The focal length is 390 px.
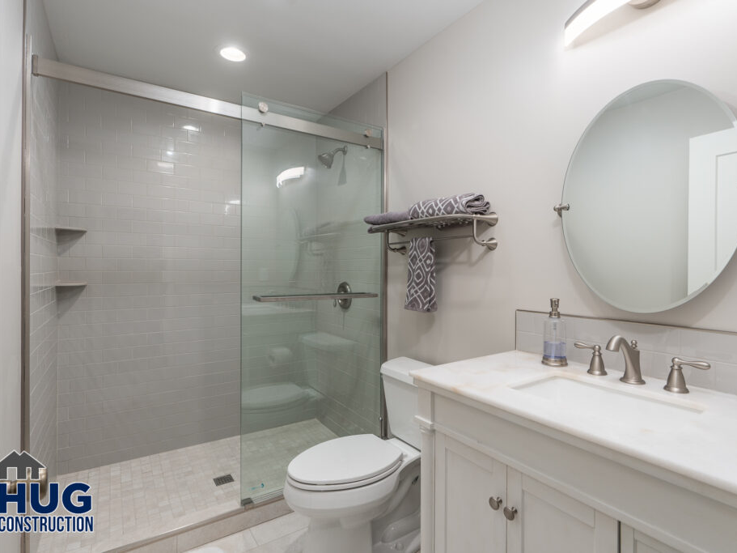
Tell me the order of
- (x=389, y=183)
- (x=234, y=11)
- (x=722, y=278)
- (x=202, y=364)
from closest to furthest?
(x=722, y=278) < (x=234, y=11) < (x=389, y=183) < (x=202, y=364)

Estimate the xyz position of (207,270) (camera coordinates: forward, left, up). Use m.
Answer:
(2.82, 1.14, 0.05)

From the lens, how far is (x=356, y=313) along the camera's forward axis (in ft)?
7.52

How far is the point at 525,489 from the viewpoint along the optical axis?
2.97ft

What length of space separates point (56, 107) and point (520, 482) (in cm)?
291

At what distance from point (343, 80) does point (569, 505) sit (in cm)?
248

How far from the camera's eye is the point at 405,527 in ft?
5.66

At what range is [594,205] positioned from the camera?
130 cm

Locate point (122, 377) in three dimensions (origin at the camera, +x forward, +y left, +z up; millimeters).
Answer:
(2576, 1575, -650)

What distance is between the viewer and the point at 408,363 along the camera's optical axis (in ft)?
6.36

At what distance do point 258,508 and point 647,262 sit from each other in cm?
204

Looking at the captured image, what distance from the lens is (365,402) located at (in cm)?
231

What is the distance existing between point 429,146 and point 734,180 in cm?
129

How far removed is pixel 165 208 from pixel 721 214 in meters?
2.88

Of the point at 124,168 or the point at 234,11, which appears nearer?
the point at 234,11

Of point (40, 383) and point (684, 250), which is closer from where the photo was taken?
point (684, 250)

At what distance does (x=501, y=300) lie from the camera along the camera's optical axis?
1625 mm

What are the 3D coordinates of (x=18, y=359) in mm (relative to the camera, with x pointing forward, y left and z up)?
(1444, 1244, -297)

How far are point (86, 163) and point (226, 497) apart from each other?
7.01 ft

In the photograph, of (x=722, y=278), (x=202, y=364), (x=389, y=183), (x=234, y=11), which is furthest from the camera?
(x=202, y=364)

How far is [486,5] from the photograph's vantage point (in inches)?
66.8

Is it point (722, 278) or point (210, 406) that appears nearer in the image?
point (722, 278)

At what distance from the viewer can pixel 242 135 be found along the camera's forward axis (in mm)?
1940
